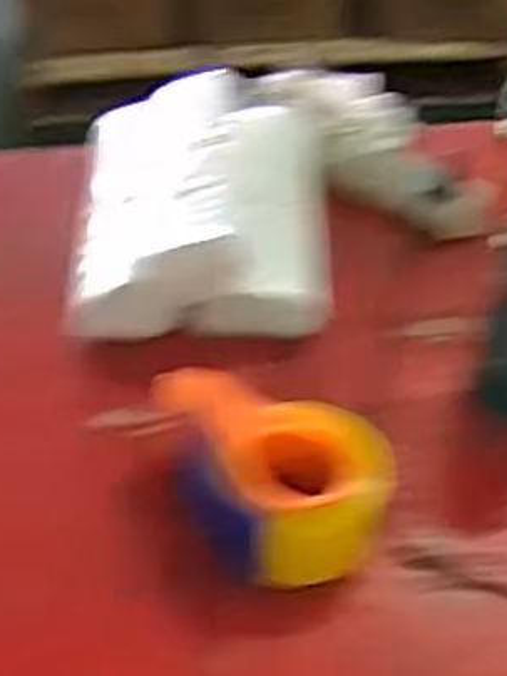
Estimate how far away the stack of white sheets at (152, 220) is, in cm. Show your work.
Endpoints: (162, 85), (150, 338)
Real size ≈ 23.3 cm
Apparent size = √((162 - 150)² + (338 - 85)²) = 253 px
Focal length ≈ 1100 px
Depth = focal length × real size / apparent size = 1100 × 23.3 / 253 = 101.3 cm
